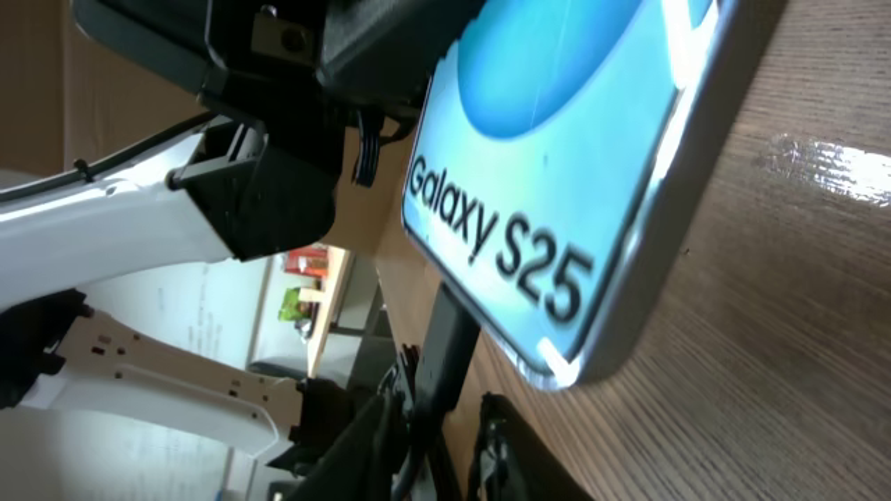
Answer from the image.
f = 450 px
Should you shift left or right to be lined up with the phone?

Right.

